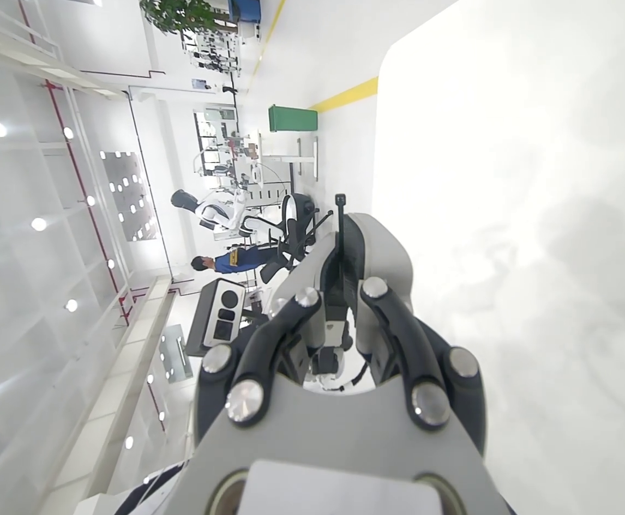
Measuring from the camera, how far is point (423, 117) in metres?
0.316

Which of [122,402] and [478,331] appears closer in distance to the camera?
[478,331]

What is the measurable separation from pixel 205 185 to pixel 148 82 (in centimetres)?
238.8

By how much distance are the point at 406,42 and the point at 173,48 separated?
6863 mm

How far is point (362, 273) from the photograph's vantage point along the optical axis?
9.9 cm

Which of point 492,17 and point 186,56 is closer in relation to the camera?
point 492,17

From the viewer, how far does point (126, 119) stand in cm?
563.8

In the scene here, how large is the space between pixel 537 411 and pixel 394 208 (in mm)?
316

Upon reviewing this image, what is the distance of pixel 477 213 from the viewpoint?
10.50 inches

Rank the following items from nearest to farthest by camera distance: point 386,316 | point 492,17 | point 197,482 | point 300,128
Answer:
point 197,482
point 386,316
point 492,17
point 300,128

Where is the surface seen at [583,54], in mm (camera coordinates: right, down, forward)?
(216, -161, 151)

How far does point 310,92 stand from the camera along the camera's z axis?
2.487m

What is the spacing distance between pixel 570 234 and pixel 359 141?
5.776 feet

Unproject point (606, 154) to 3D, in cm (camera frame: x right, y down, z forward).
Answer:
(22.8, -7.9, 15.5)

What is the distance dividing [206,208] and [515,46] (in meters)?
2.877

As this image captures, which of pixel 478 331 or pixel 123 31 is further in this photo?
pixel 123 31

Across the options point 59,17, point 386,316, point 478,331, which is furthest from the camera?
point 59,17

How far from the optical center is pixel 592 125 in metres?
0.158

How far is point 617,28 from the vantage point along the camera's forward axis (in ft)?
0.431

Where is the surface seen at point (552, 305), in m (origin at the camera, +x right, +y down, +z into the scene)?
(0.230, 0.046, 0.214)

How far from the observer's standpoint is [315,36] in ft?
6.985

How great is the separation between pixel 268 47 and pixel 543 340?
16.584ft

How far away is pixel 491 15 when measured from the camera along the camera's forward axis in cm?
20.7
